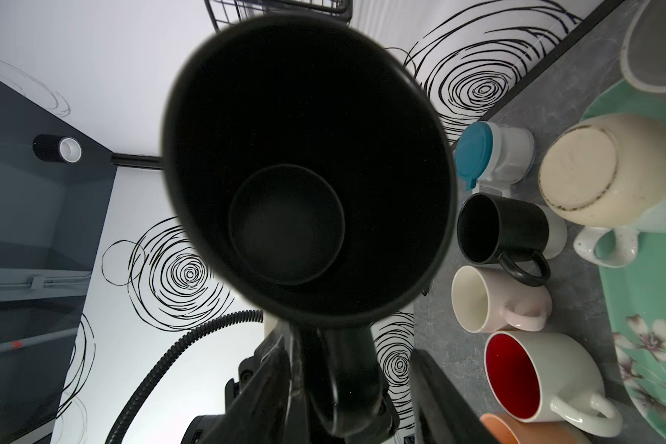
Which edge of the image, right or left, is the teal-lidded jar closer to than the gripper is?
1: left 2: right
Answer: 2
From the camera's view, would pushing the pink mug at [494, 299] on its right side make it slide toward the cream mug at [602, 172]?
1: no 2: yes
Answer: 1
